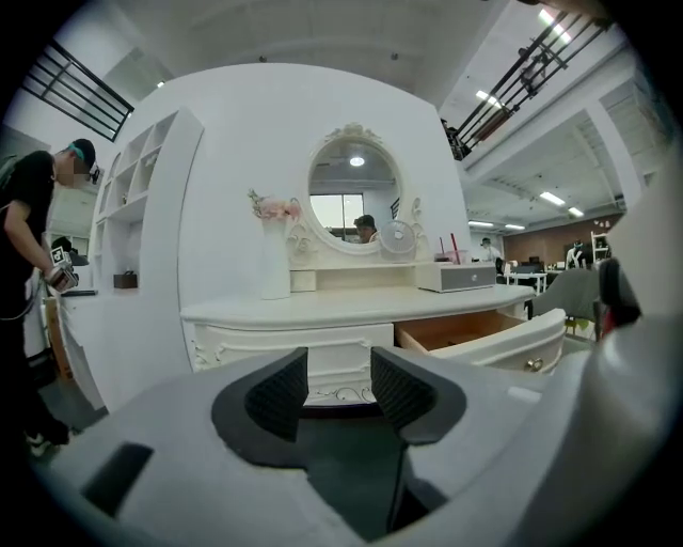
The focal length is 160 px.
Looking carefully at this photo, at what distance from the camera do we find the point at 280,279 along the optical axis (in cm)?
44.5

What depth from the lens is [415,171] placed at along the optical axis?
0.738 meters

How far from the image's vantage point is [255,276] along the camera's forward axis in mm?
731

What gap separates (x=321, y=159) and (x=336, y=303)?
73.5 centimetres

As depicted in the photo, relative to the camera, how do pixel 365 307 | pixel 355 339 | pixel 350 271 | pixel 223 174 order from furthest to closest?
pixel 223 174 → pixel 350 271 → pixel 365 307 → pixel 355 339

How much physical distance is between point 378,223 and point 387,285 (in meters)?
0.314

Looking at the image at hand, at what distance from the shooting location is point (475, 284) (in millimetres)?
400

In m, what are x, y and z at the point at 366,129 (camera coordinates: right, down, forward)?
(0.134, -0.746, 0.692)

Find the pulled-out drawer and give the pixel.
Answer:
(497, 343)

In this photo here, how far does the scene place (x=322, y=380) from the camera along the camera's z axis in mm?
284

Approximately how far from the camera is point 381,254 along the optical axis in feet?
2.056

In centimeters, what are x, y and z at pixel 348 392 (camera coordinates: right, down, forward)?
(1.5, 26.4, 29.6)

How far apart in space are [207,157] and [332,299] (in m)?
1.158

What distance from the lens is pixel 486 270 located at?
15.99 inches

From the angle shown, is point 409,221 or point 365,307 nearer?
point 365,307

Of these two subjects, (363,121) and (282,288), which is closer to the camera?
(282,288)

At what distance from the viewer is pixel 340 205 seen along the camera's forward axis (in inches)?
29.79

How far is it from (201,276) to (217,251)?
0.577 feet
